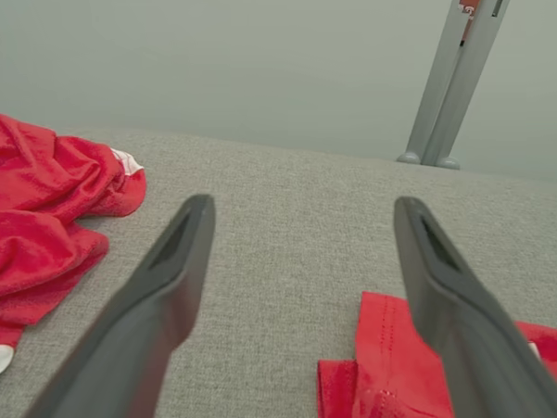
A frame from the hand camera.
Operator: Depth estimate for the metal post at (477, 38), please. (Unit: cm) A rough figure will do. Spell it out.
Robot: sixty-three centimetres
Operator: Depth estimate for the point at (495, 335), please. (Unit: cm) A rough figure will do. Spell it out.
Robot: seven centimetres
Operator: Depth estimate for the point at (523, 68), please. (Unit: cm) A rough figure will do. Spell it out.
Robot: sixty-five centimetres
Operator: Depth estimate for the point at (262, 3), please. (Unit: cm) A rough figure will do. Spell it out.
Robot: sixty-one centimetres
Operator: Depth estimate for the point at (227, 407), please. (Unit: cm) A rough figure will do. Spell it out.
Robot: twenty centimetres
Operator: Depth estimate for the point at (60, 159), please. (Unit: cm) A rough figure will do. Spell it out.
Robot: twenty-nine centimetres
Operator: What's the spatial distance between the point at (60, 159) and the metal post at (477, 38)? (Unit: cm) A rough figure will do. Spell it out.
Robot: fifty-eight centimetres
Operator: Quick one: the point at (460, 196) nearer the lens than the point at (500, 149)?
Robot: yep
